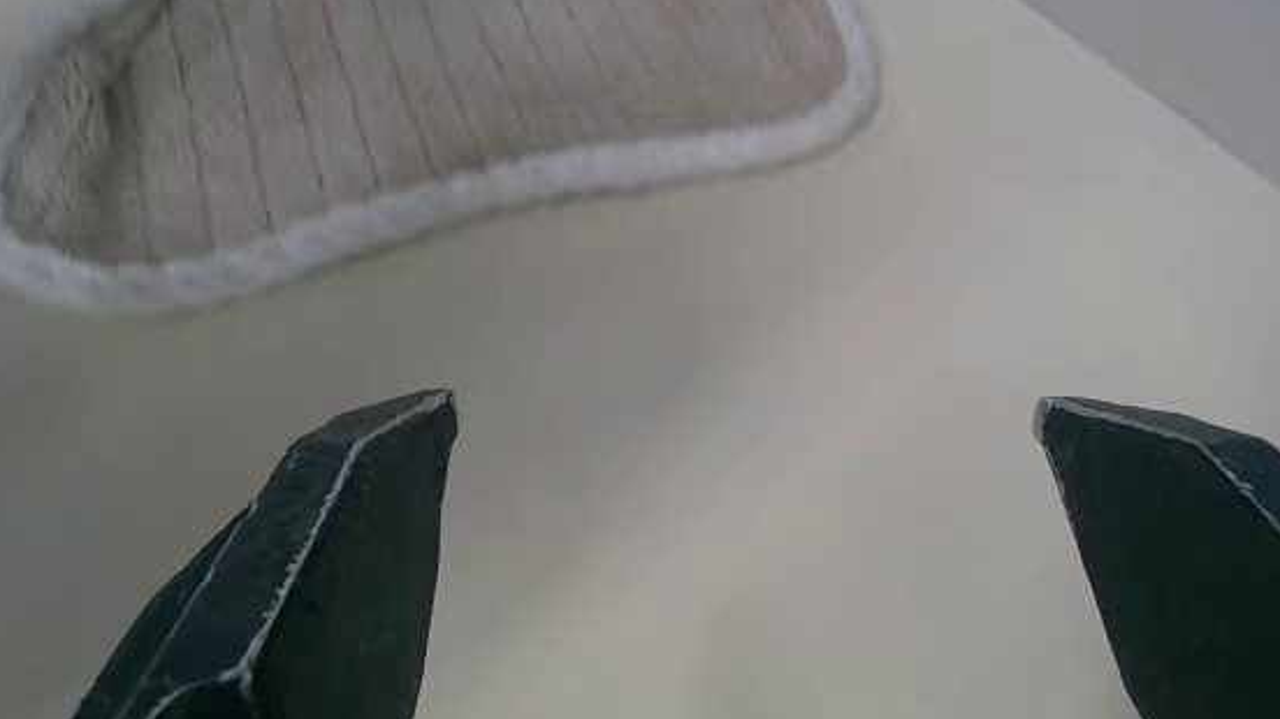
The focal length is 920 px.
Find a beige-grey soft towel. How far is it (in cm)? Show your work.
Position in the image: (386, 3)
Edge pixels: (45, 38), (866, 38)
Span in pixels = 866 - 45 = 821 px
Real span ≈ 20.4 cm
Distance = focal length × real span / span in pixels = 920 × 20.4 / 821 = 22.9 cm
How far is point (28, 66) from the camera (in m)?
0.20
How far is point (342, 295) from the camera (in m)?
0.19
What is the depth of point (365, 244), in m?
0.20
